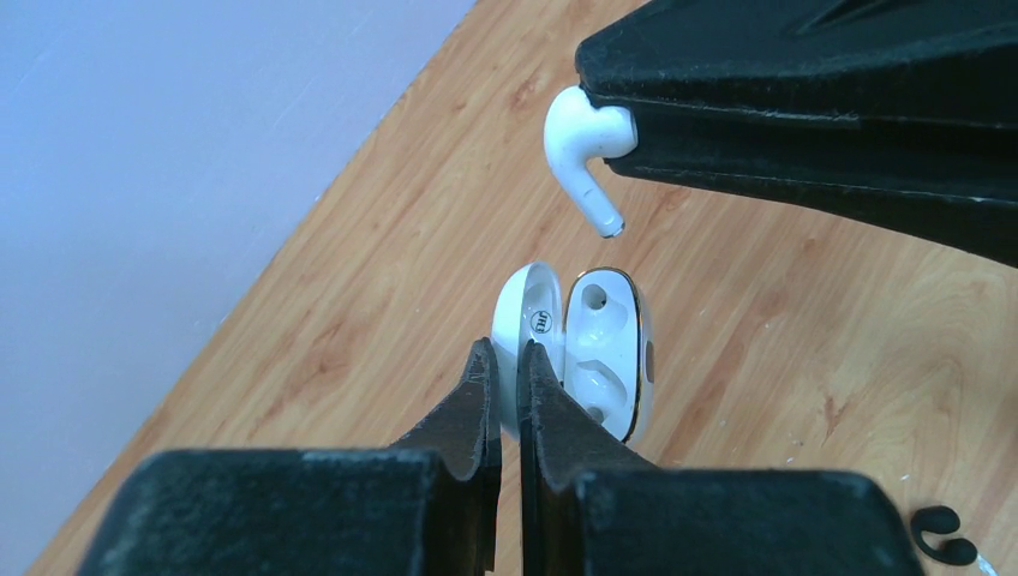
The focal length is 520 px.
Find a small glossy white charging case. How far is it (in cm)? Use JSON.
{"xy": [596, 339], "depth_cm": 14.9}
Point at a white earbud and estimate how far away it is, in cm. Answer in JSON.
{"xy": [588, 132], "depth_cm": 9.6}
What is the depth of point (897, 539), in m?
0.031
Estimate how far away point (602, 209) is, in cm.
10.9
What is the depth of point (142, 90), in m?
0.403
